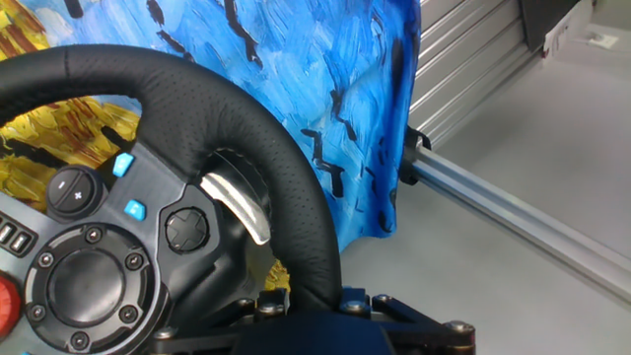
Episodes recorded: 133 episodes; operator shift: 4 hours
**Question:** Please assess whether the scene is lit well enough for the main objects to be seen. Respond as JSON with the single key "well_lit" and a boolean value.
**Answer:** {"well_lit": true}

**Question:** Work out how far the metal rail at (513, 207) is from the camera's viewpoint. [centimeters]
**Answer:** 46.9 cm

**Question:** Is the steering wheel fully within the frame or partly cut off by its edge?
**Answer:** Partly cut off

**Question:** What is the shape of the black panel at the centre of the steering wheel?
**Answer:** Round

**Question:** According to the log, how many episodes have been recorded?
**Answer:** 133 episodes

